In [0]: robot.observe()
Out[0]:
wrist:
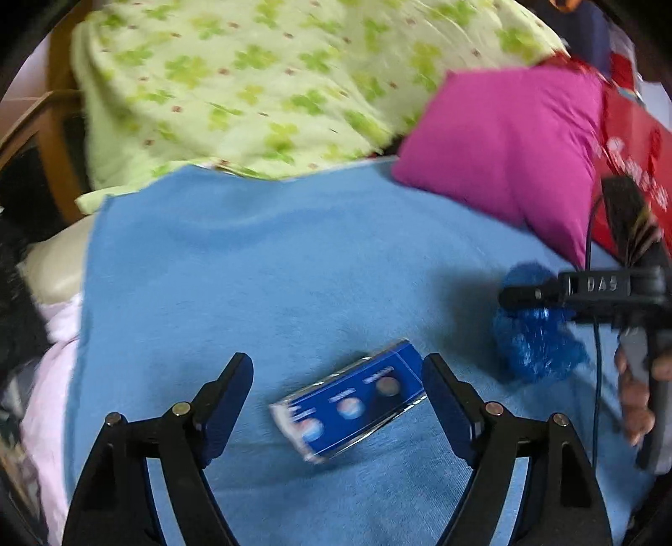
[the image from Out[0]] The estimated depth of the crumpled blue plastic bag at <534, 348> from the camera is 14.0 cm.
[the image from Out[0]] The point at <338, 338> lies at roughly 22.4 cm from the camera.
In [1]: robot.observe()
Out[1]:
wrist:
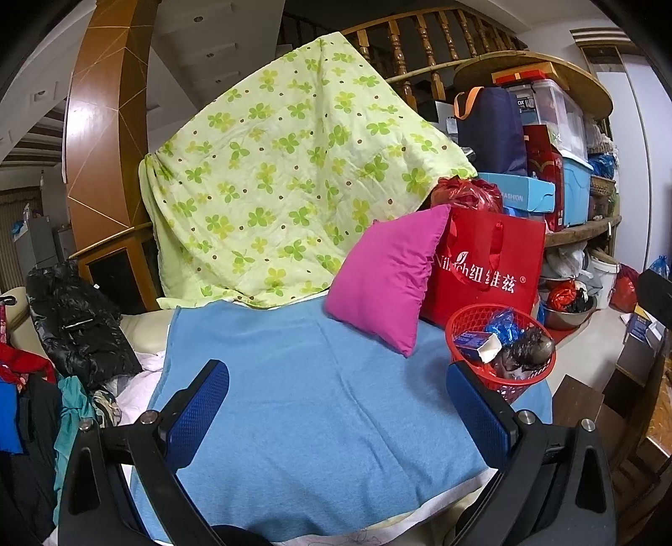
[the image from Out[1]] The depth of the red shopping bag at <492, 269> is 50.9 cm.
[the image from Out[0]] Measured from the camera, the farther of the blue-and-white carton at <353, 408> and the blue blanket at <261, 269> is the blue blanket.
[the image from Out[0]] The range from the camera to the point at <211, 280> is 28.8 cm.
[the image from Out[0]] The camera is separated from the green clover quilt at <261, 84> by 54.1 cm.
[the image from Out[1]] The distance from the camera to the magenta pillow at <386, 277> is 64.5 cm.
